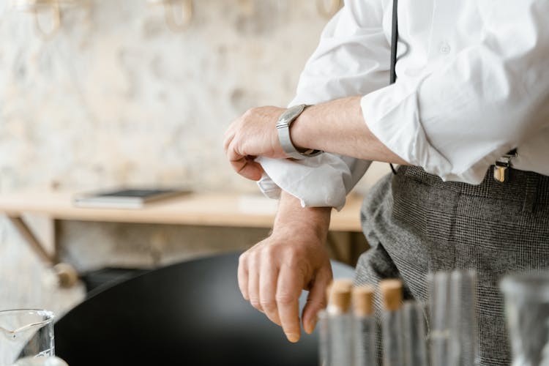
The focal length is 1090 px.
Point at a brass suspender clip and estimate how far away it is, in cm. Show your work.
Location: (503, 166)
Edge pixels: (496, 180), (513, 148)
Apparent size = √((513 - 496)² + (180 - 148)²) = 36 px
True size ≈ 4.5 cm
Distance from the camera = focal length · true size / apparent size = 1090 · 4.5 / 36 = 136.2 cm
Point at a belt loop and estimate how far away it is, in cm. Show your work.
Location: (531, 192)
Edge pixels: (528, 211), (533, 173)
Apparent size = √((533 - 528)² + (211 - 173)²) = 38 px
True size ≈ 4.9 cm
Distance from the camera = focal length · true size / apparent size = 1090 · 4.9 / 38 = 140.6 cm
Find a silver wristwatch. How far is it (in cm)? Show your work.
Location: (285, 133)
Edge pixels: (287, 109), (297, 158)
Apparent size = √((297 - 287)² + (158 - 109)²) = 50 px
True size ≈ 6.4 cm
Distance from the camera = focal length · true size / apparent size = 1090 · 6.4 / 50 = 139.5 cm
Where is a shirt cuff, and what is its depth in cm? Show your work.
Location: (307, 179)
Edge pixels: (263, 175), (350, 184)
Apparent size = √((350 - 263)² + (184 - 175)²) = 87 px
True size ≈ 12.0 cm
Distance from the camera = focal length · true size / apparent size = 1090 · 12.0 / 87 = 150.3 cm
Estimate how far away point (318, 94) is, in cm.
154.8
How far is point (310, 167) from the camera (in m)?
1.495
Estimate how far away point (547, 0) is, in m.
1.207
